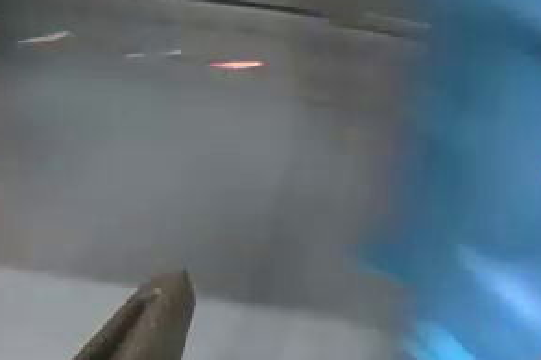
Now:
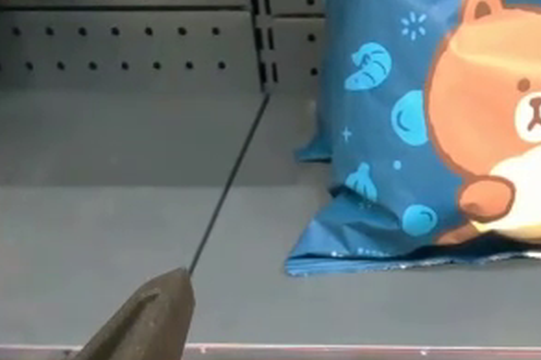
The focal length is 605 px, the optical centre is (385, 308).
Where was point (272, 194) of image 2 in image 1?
[301, 321]
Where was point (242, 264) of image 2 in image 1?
out of view
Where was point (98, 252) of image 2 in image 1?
out of view
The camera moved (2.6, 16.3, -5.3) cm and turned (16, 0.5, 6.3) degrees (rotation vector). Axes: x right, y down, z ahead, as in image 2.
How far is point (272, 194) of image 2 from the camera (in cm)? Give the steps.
In image 1: (301, 321)
Lens distortion: small
Corrected for the turn = (301, 321) rotated by (-16, -0.5, -6.3) degrees = (303, 506)
Shift in y = 506 − 194 = 312 px
Pixels from centre = 506 − 308 = 198 px
Depth = (focal length × move down − pixels from centre × move ahead) ÷ shift = (605 × 16.3 − 198 × (-5.3)) ÷ 312 = (9861.5 − (-1049.4)) ÷ 312 = 10910.9 ÷ 312 = 35.0 cm
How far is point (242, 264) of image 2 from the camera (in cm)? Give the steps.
In image 1: out of view, so can't triangulate
Estimated depth ≈ 29.3 cm
